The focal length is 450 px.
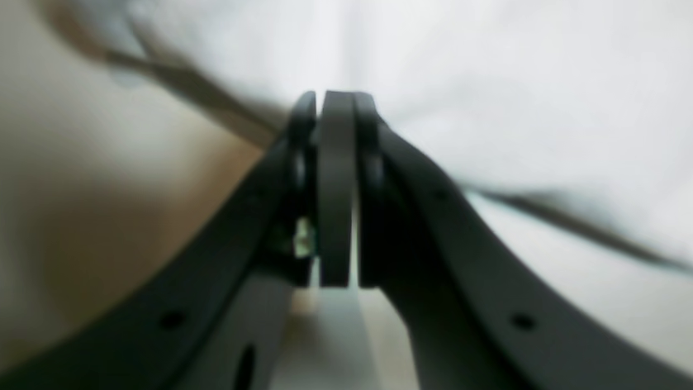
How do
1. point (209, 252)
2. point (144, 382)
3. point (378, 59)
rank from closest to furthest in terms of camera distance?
point (144, 382) < point (209, 252) < point (378, 59)

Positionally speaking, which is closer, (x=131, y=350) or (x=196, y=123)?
(x=131, y=350)

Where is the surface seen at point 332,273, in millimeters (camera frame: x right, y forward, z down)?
(-3, 93, 16)

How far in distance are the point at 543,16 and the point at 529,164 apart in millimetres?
50

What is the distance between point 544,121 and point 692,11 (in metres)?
0.07

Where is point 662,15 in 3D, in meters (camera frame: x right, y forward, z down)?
(0.108, 0.150, -0.061)

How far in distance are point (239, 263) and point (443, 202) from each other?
37 mm

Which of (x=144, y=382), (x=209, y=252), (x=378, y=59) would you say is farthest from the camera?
(x=378, y=59)

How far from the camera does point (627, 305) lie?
16.3 centimetres

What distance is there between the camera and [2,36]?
0.15 meters

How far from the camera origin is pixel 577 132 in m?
0.14

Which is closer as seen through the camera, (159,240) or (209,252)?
(209,252)

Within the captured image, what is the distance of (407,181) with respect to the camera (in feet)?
0.28

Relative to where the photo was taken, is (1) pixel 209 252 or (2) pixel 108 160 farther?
(2) pixel 108 160

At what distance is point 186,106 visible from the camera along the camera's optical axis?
15.6cm

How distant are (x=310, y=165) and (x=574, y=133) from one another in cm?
9.6

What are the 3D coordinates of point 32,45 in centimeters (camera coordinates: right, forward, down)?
(-11.0, 15.4, -5.2)

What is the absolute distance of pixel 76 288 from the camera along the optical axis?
16.0 centimetres

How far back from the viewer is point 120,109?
0.512 feet

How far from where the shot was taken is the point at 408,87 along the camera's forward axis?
139 millimetres

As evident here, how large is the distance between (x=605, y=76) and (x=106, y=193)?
0.571ft

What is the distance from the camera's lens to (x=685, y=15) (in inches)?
5.89
